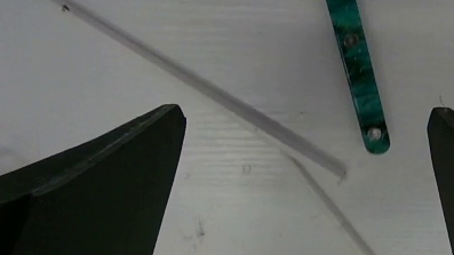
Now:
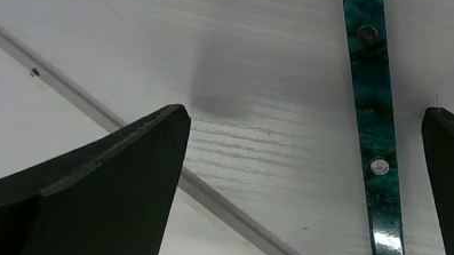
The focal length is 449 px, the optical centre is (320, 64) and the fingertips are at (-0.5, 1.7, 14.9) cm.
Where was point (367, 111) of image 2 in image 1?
out of view
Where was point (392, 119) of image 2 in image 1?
[355, 2]
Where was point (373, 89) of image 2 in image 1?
out of view
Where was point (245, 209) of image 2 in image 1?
[250, 102]
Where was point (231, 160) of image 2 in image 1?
[232, 63]
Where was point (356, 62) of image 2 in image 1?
out of view
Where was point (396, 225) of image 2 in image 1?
[372, 91]
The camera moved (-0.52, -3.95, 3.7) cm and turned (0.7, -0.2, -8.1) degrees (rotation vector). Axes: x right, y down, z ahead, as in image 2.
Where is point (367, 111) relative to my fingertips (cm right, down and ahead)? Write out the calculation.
Same point in image 1: out of view, so can't triangulate
Depth by eye: about 14.3 cm
Right of the camera = (x - centre x) * depth / focal length = (367 - 320) * 14.3 / 449 = 1.5 cm
Down from the camera = (y - centre y) * depth / focal length = (111 - 64) * 14.3 / 449 = 1.5 cm
Offset = (right, down, depth) - fingertips = (1.5, 1.5, 14.3) - (-0.5, 1.7, 14.9) = (2.0, -0.2, -0.6) cm
Would the fingertips close on that exact spot? maybe
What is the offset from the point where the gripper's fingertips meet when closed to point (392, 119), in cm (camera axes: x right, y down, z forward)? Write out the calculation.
Same point in image 1: (355, 2)
Lens distortion: small
With the camera's turn undone = (355, 2) rotated by (-0.7, 0.2, 8.1) degrees = (365, 13)
Shift in y = 13 - 119 = -106 px
Pixels from centre = 13 - 64 = -51 px
Depth = (focal length * move down - pixels from centre * move ahead) / shift = (449 * (-3.95) - (-51) * 3.7) / (-106) = (-1773.55 - (-188.7)) / (-106) = -1584.85 / (-106) = 15.0 cm
Right of the camera = (x - centre x) * depth / focal length = (392 - 320) * 15.0 / 449 = 2.4 cm
Down from the camera = (y - centre y) * depth / focal length = (119 - 64) * 15.0 / 449 = 1.8 cm
Offset = (right, down, depth) - fingertips = (2.4, 1.8, 15.0) - (-0.5, 1.7, 14.9) = (2.9, 0.1, 0.1) cm
Would the fingertips close on that exact spot? maybe
